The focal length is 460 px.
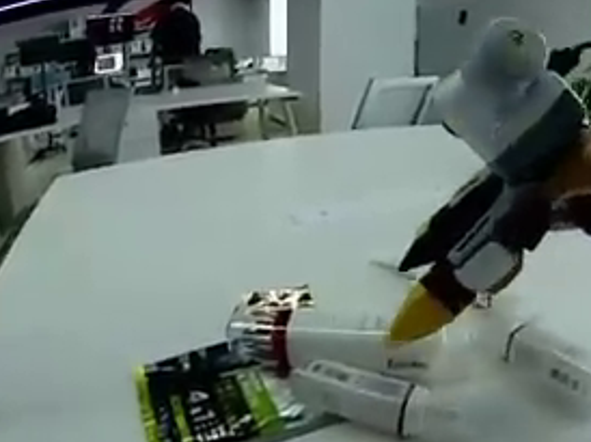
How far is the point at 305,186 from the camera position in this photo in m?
0.793

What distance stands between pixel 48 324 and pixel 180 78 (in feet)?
11.538

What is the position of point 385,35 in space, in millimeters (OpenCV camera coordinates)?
(576, -1299, 2949)

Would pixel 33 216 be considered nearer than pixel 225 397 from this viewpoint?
No

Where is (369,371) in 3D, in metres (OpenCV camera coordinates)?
(0.053, 0.111, 0.318)

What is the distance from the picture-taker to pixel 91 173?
103.3cm

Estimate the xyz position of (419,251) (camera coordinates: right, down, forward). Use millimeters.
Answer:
(93, 22, 332)

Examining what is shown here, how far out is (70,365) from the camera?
36.5 centimetres

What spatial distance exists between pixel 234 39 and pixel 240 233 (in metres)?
5.970

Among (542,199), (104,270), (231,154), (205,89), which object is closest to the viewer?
(542,199)

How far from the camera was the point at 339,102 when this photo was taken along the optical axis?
3.006 m

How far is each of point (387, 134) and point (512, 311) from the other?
853 millimetres

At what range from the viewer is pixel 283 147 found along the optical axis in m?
1.088

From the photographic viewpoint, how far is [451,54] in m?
3.468

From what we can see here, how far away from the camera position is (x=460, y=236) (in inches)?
12.27

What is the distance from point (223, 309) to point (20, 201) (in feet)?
9.467

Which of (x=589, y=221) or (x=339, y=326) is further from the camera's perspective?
(x=339, y=326)

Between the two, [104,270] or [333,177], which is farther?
[333,177]

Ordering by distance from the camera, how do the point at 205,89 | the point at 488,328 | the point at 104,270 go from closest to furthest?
the point at 488,328 < the point at 104,270 < the point at 205,89

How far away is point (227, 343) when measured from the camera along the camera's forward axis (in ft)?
1.238

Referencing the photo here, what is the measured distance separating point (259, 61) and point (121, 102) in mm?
3984

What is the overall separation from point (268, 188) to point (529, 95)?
0.607 meters

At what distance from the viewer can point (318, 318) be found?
341mm
